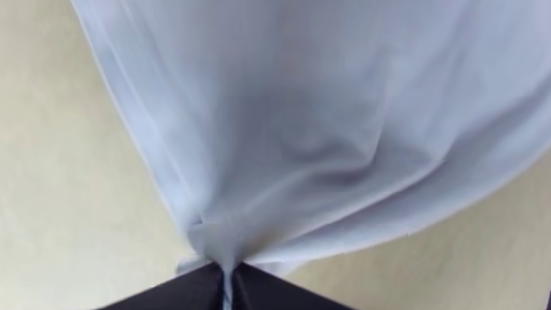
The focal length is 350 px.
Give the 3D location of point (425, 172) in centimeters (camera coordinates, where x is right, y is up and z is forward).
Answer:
(8.6, -0.9, 18.3)

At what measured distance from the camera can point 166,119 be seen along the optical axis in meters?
0.147

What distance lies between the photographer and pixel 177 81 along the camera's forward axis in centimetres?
14.6

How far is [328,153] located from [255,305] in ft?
0.370

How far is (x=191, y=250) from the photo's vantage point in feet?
0.518

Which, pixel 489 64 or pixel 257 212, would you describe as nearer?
pixel 257 212

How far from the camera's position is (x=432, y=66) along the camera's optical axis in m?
0.175

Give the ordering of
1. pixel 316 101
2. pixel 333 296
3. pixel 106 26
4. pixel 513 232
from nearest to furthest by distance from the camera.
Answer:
pixel 106 26 → pixel 316 101 → pixel 333 296 → pixel 513 232

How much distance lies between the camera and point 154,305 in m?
0.059

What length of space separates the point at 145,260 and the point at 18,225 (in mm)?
69

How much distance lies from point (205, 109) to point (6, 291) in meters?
0.149

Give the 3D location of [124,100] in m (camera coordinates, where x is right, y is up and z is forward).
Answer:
(-0.067, 0.025, 0.142)

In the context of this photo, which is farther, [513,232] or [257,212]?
[513,232]

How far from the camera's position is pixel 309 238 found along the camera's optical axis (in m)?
0.167

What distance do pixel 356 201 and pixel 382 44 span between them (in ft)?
0.271

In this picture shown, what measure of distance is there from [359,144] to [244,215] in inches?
2.64

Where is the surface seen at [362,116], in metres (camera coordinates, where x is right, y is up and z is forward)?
(0.044, 0.019, 0.169)

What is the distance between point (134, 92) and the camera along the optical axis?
0.142 m

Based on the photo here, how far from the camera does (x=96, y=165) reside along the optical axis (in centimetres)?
14.1

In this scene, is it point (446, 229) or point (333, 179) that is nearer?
point (333, 179)

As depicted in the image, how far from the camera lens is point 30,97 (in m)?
0.128

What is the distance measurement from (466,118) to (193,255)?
0.174 meters

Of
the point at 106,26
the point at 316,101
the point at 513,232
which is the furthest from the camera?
the point at 513,232
